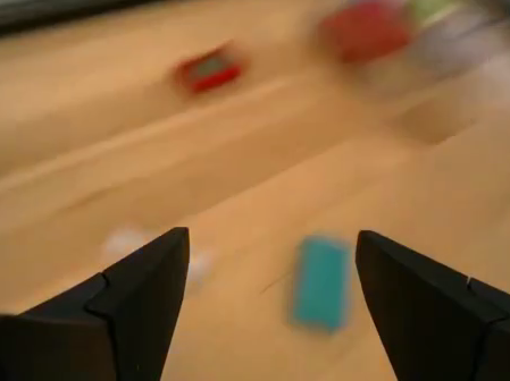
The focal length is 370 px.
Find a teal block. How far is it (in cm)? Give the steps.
Location: (323, 281)
Edge pixels: (316, 326), (328, 239)
Apparent size = sqrt((328 - 316)^2 + (326 - 239)^2) = 88 px
Physical size ≈ 6.5 cm
Distance = focal length * physical size / apparent size = 370 * 6.5 / 88 = 27.3 cm
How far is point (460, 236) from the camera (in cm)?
32.8
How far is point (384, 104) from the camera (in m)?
0.399
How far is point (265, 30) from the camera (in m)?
0.424
